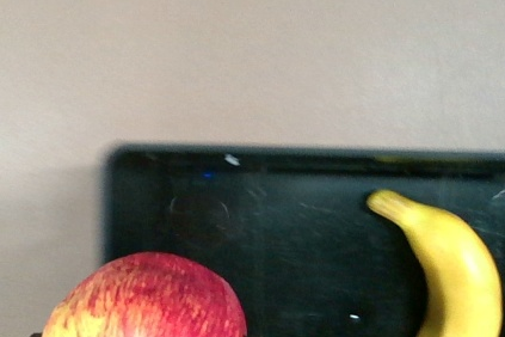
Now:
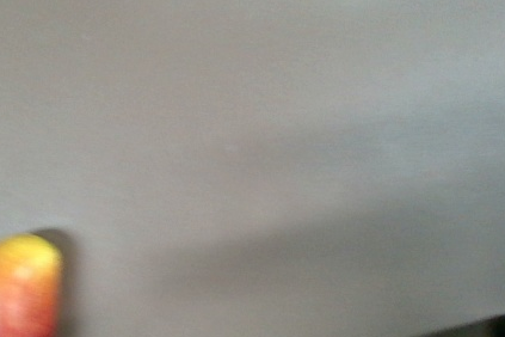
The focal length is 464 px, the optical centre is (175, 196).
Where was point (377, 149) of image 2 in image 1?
out of view
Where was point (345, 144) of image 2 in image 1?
out of view
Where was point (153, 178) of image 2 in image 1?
out of view
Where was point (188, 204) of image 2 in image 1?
out of view
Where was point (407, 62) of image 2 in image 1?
out of view
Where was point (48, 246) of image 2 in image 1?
out of view
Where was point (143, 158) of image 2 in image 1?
out of view
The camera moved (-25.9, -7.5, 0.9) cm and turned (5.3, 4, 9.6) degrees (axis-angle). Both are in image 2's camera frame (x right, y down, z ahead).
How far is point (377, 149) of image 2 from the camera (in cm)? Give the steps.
Match in image 1: out of view, so can't triangulate
Depth by eye ≈ 32.3 cm
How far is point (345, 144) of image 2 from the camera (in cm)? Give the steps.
Match in image 1: out of view, so can't triangulate
Depth by eye ≈ 32.4 cm
